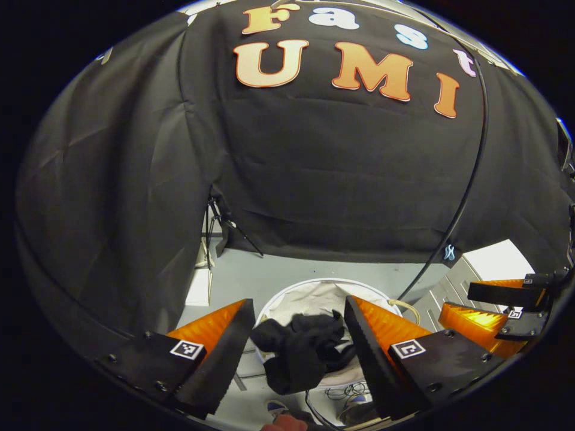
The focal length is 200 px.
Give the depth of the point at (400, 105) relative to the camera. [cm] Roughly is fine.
53

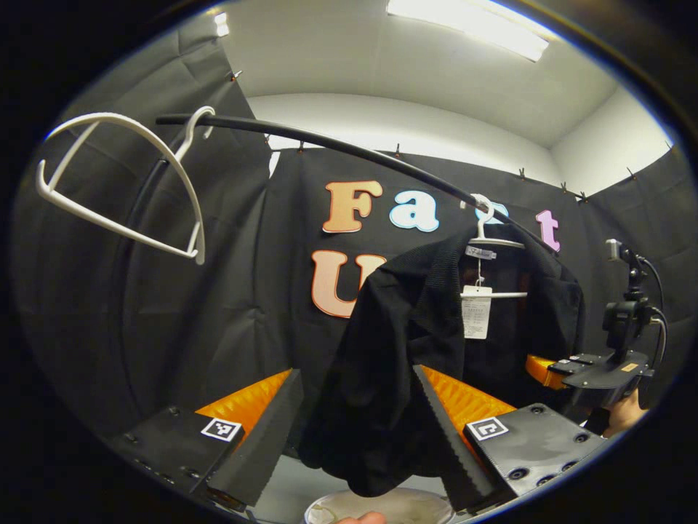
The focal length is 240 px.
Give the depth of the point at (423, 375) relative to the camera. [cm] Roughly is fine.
13

